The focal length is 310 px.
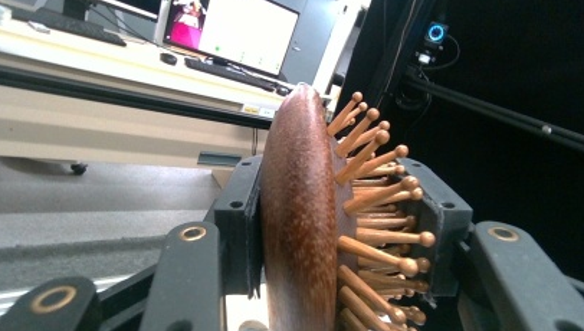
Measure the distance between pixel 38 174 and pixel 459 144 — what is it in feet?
6.24

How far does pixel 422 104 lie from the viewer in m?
1.34

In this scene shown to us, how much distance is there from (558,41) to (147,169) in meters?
1.99

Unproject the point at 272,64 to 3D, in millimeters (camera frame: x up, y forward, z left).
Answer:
(552, 1694, 105)

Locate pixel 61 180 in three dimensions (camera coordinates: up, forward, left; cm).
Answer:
(-7.3, 152.6, 112.3)

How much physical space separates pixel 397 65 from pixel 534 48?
17.68 inches

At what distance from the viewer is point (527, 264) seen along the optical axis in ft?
0.20

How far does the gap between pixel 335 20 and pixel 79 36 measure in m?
4.05

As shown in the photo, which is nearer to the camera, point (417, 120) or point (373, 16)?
point (373, 16)

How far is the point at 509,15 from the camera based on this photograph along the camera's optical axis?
1.06 meters

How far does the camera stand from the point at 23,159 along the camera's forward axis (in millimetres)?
1573

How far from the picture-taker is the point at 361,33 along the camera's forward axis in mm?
1205

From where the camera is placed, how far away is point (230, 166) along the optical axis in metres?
1.55

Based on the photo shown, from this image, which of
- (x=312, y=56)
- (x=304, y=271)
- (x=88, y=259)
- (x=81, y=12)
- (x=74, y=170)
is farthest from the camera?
(x=312, y=56)

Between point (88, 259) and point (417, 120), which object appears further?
point (417, 120)

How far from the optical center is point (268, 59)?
167.2 centimetres

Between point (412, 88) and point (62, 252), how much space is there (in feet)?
5.04

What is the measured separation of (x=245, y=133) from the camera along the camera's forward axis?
148.2cm

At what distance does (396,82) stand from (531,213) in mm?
684

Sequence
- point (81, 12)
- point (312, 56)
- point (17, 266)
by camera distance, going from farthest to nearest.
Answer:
point (312, 56)
point (81, 12)
point (17, 266)

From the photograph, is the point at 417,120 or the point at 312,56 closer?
the point at 417,120

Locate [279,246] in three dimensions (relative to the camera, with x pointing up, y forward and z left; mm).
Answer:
(-19, 74, 3)

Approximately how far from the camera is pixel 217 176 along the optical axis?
6.729 feet
